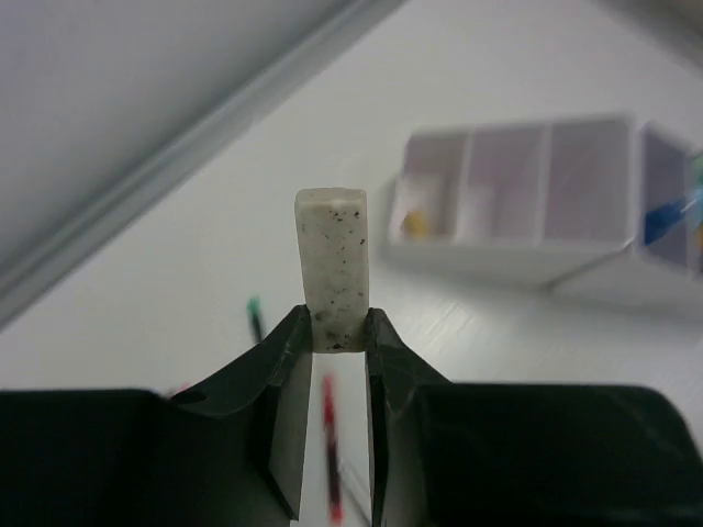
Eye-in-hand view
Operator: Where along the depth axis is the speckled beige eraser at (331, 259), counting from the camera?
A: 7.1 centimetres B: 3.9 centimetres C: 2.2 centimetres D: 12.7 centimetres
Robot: D
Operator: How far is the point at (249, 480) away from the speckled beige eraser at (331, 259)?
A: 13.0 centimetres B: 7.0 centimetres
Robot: B
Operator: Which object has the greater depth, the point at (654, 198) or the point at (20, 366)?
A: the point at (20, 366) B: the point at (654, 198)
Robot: A
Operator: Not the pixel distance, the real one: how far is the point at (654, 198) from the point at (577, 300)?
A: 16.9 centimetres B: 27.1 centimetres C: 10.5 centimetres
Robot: C
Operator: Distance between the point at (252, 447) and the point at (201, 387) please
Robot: 1.9 centimetres.
